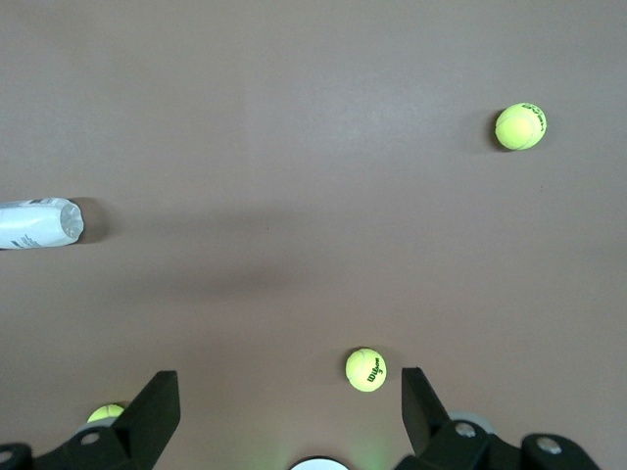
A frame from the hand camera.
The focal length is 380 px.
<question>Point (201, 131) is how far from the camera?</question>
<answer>23.1 inches</answer>
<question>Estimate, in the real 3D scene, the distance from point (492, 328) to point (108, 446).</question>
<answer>26.9 inches</answer>
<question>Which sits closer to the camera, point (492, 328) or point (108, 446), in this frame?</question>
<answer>point (108, 446)</answer>
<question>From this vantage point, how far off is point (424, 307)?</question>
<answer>25.8 inches</answer>
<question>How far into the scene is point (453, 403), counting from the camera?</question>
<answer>27.5 inches</answer>
